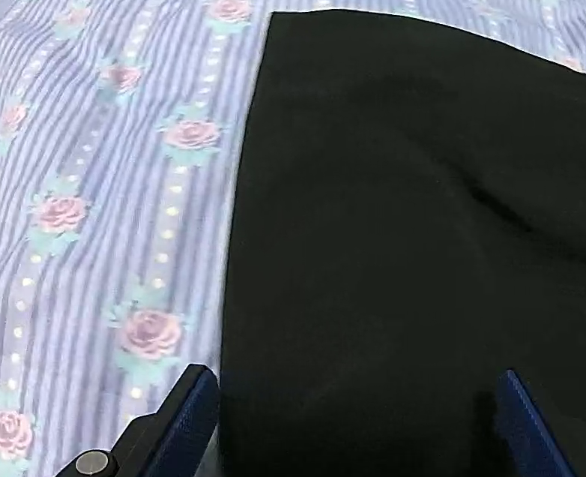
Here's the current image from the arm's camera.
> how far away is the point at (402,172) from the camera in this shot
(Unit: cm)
17.3 cm
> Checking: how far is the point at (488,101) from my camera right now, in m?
0.186 m
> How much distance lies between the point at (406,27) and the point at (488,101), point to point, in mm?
64 mm
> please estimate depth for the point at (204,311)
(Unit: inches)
6.4 in
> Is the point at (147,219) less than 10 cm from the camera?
No
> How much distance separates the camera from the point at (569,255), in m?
0.156 m
